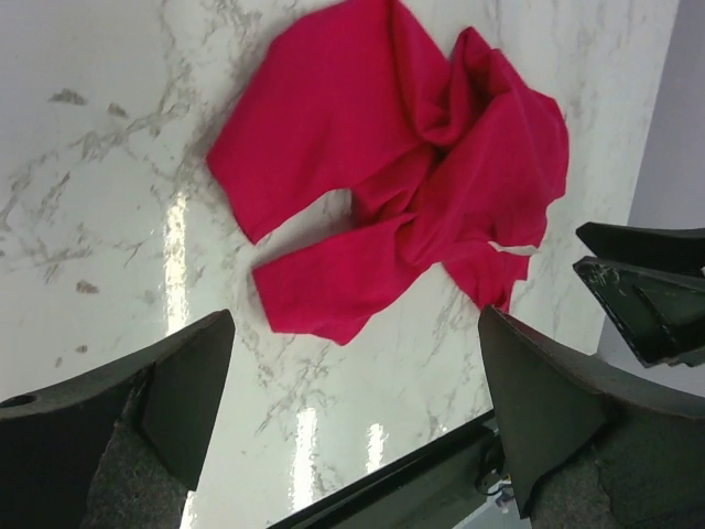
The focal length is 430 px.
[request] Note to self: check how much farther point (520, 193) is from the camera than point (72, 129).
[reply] 19.1 cm
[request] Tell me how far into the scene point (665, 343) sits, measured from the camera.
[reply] 28.1 cm
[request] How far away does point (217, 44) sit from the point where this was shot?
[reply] 23.1 cm
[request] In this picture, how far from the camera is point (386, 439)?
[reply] 41.6 cm
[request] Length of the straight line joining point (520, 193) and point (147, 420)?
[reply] 36.9 cm
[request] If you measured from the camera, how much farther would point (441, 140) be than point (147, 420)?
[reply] 22.2 cm
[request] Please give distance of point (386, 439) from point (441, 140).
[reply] 28.0 cm
